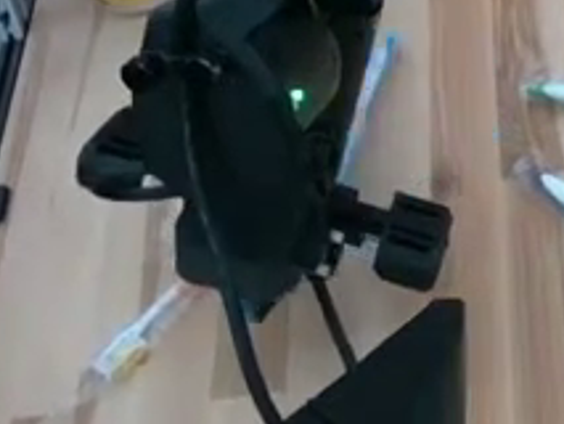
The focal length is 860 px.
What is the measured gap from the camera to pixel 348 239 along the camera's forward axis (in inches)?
16.68

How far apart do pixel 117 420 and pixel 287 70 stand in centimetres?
29.7

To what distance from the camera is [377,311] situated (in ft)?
1.64

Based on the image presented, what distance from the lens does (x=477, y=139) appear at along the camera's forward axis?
51.7cm

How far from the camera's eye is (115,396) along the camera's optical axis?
0.55m

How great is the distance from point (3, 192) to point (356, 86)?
345 mm

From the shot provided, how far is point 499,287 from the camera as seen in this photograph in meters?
0.47

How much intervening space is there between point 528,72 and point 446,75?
0.05 meters

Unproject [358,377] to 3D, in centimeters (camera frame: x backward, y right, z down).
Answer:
(-8.3, 0.7, 1.6)

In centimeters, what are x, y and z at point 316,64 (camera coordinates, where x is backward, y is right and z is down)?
(-33.2, 1.4, -5.6)

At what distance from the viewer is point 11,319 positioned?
1.986 feet

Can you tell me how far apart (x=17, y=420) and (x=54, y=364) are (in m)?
0.04

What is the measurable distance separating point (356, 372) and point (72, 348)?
0.51 metres

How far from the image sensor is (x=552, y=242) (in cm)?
47.0

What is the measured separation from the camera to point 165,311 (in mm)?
557

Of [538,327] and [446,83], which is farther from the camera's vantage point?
[446,83]

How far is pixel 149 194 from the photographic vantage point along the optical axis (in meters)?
0.44

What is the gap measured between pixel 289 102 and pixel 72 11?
442 millimetres

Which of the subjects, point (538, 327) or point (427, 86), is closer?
point (538, 327)

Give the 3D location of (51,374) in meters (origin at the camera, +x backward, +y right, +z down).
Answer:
(-0.575, -0.135, 0.099)
